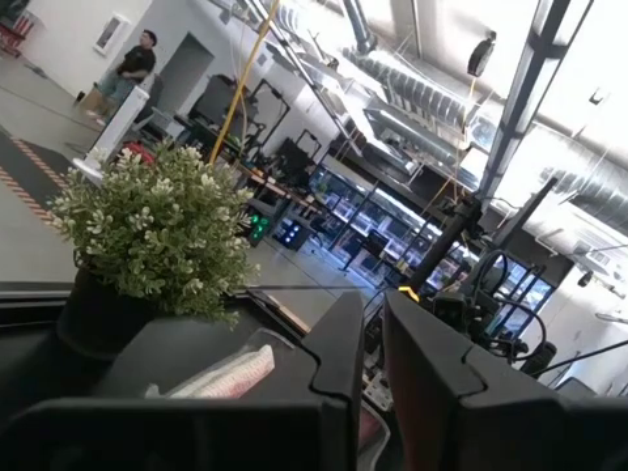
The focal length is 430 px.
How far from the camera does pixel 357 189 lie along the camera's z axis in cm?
520.3

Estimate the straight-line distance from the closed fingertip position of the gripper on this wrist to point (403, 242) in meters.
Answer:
5.10

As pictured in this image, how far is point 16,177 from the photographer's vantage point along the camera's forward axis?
298.9cm

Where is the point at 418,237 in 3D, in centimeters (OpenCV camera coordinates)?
(126.0, 2.4, 506.7)

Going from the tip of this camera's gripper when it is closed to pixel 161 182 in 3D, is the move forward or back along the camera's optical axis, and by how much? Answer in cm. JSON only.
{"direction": "forward", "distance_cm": 24.5}

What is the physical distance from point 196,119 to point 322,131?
1.57m

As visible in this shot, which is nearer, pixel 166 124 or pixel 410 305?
pixel 410 305

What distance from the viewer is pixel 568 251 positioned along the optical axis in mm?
4644

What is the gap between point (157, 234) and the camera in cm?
34.5

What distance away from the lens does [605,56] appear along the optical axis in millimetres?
2786

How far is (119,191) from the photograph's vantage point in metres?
0.34

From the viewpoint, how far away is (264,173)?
4.94 m

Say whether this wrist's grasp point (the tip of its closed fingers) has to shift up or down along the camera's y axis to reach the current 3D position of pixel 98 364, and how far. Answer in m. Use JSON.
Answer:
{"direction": "down", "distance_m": 0.105}

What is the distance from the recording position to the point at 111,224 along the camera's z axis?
342mm

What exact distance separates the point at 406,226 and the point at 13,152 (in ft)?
12.74

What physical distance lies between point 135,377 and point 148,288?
146 mm

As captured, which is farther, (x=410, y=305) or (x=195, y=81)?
(x=195, y=81)

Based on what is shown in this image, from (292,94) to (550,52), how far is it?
11.106 ft

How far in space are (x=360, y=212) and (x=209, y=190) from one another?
4860mm

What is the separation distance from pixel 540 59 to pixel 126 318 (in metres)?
2.54

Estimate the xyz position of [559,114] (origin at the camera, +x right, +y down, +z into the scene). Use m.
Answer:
(2.150, -1.061, 3.591)

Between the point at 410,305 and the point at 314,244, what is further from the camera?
the point at 314,244

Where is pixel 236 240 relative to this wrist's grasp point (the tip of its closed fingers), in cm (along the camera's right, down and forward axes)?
(-8.7, -1.6, 28.4)

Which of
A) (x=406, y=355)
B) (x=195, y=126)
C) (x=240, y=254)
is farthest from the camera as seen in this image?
(x=195, y=126)

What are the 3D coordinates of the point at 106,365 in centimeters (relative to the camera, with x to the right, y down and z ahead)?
(-20.3, 12.8, 42.3)

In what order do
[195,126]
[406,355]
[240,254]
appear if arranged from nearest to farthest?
1. [406,355]
2. [240,254]
3. [195,126]

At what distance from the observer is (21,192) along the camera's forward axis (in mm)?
2836
